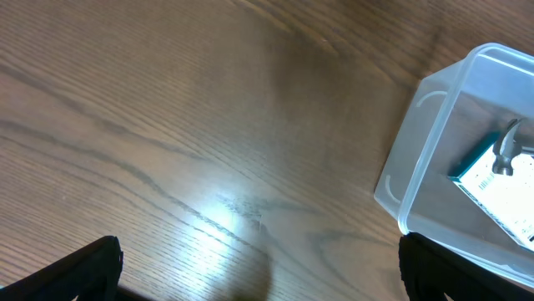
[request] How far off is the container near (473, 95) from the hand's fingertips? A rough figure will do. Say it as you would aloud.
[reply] Fourteen inches
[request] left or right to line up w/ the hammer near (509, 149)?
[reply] Right
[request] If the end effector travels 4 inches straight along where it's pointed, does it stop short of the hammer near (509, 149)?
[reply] Yes
